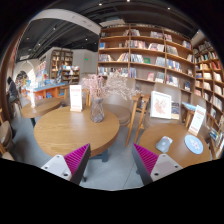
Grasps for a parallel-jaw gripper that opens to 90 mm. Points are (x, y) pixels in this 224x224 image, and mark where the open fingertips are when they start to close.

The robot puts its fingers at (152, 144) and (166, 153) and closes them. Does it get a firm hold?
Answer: No

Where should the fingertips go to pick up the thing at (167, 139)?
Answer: [[158, 139], [170, 147]]

